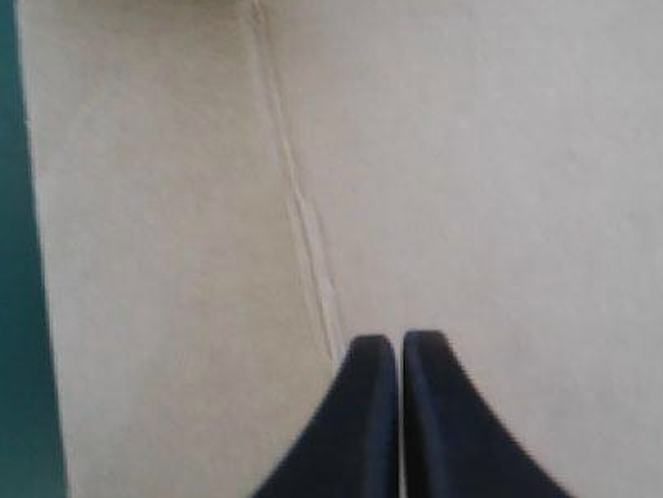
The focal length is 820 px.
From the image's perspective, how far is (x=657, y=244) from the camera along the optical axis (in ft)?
1.090

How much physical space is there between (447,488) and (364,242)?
26.5 cm

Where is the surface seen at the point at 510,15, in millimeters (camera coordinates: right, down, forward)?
(80, -104, 355)

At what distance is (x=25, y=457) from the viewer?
33.3cm

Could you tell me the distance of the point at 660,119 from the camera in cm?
34.1

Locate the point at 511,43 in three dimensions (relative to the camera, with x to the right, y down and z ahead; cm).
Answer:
(8.0, -9.1, 35.3)

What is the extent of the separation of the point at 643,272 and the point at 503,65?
0.107 meters

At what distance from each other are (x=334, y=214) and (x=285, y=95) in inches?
2.27

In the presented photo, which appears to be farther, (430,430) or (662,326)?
(662,326)

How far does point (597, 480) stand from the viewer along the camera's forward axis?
31.6 centimetres

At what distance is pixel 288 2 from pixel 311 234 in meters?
0.107

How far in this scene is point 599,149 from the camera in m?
0.342

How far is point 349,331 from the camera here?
0.335 m

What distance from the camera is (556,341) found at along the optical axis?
0.328 m

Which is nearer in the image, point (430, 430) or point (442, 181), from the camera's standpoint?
point (430, 430)

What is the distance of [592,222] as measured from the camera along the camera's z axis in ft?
1.105

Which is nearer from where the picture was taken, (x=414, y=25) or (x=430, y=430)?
(x=430, y=430)

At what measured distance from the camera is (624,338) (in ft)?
1.069

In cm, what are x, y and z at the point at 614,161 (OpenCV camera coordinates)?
(12.1, -3.7, 34.1)

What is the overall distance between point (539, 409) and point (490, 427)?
246mm

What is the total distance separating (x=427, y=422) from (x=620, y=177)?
0.905 feet
